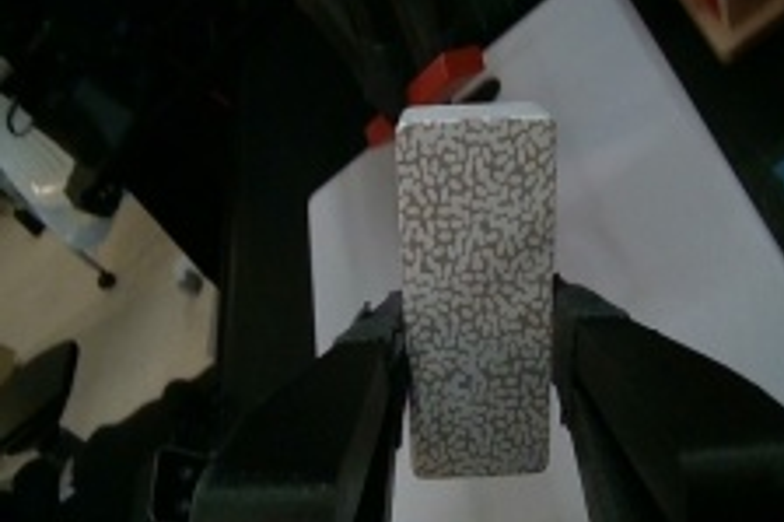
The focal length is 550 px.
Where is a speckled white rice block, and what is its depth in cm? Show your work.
Location: (477, 183)
Opposite edges: (404, 289), (551, 289)
Apparent size = 551 - 404 = 147 px
Real size: about 3.4 cm
Distance from the camera = focal length * real size / apparent size = 550 * 3.4 / 147 = 12.7 cm
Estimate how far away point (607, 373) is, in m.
0.102
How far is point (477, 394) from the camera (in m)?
0.133
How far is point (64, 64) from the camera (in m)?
0.687
